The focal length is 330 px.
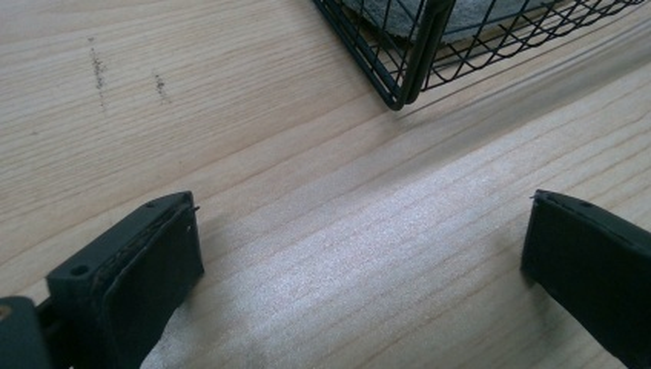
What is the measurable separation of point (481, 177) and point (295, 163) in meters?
0.061

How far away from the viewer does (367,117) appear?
4.66 inches

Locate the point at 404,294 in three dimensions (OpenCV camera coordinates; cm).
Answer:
(2.2, 3.1, 9.3)

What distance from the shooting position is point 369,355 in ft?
0.283

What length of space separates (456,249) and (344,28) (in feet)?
0.299

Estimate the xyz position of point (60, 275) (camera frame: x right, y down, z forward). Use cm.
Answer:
(-4.1, 1.4, 5.1)

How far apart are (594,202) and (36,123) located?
19.0 centimetres

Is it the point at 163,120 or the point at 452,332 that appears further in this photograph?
the point at 163,120

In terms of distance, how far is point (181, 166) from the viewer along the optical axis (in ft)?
0.359

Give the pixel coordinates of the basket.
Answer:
(403, 73)

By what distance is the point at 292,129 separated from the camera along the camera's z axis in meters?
0.116

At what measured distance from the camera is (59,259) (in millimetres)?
96

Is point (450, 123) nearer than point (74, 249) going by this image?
No

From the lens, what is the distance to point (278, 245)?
99 millimetres

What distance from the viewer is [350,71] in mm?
128

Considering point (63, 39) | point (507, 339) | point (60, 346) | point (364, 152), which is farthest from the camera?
point (63, 39)

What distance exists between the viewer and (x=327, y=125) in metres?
0.117

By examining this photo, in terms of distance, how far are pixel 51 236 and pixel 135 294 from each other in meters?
0.062
